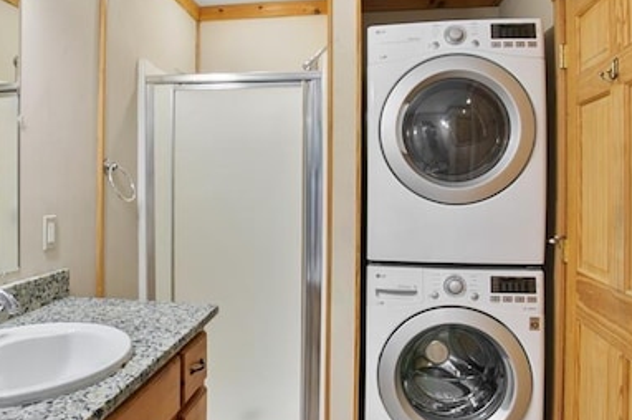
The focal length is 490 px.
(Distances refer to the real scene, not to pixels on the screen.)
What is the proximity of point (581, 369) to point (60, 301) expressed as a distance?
1804 mm

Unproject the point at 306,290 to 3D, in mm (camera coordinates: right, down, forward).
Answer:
(-53, 353, 2207)

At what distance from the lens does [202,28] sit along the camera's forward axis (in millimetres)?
3014

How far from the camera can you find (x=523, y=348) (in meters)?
1.98

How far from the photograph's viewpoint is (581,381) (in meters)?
1.87

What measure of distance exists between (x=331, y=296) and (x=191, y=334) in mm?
874

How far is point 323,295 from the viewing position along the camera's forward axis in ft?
6.97

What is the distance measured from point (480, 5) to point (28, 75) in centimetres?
248

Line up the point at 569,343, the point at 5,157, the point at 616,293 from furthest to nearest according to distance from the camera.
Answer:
the point at 569,343 → the point at 616,293 → the point at 5,157

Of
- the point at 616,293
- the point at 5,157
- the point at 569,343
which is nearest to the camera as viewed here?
the point at 5,157

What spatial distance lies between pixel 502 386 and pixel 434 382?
0.82ft

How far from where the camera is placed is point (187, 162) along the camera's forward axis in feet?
7.28

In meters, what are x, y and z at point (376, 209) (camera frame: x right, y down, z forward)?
(0.23, -0.01, 1.98)

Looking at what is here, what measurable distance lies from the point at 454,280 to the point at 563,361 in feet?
1.61

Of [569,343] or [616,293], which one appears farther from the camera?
[569,343]

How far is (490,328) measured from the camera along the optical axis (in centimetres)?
196

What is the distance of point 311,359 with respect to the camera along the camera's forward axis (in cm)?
222

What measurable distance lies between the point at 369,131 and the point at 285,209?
1.73ft

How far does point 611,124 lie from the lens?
1.60m

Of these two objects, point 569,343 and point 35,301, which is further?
point 569,343

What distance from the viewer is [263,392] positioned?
2272 mm

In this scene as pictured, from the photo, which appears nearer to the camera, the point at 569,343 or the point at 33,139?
the point at 33,139

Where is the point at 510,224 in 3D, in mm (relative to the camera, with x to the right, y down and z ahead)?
(720, 46, 1957)
